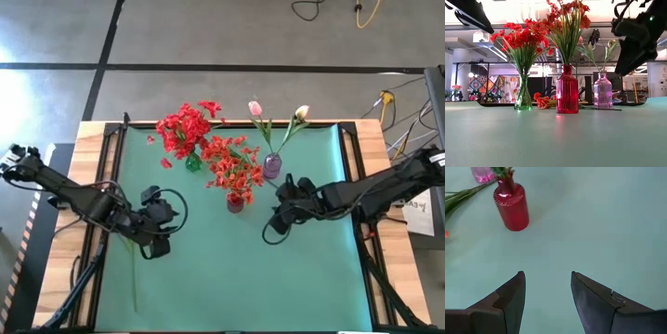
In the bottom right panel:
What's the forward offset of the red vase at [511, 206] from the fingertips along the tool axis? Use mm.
That'd be 178 millimetres.
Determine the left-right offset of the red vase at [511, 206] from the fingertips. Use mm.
About 53 millimetres left, I think.
